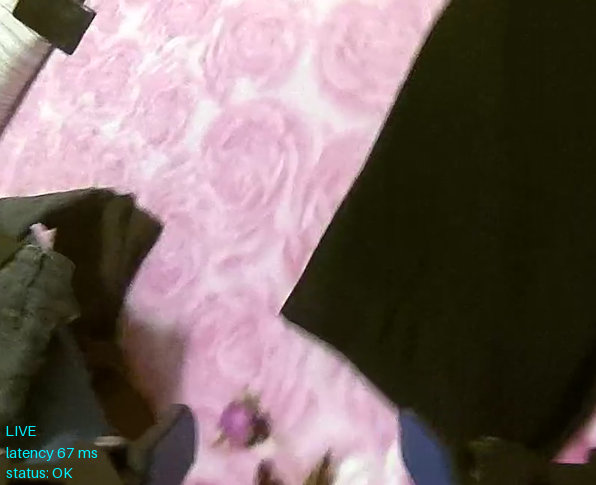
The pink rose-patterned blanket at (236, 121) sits forty-six centimetres from the camera.
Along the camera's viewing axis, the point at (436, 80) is thirty-three centimetres out.
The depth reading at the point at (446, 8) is thirty-four centimetres.
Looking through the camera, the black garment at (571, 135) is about twenty-seven centimetres away.
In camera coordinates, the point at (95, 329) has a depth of fifty centimetres.
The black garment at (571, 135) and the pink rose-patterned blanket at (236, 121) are twenty-eight centimetres apart.
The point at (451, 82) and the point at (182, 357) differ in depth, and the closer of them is the point at (451, 82).
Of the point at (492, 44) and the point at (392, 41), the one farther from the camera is the point at (392, 41).
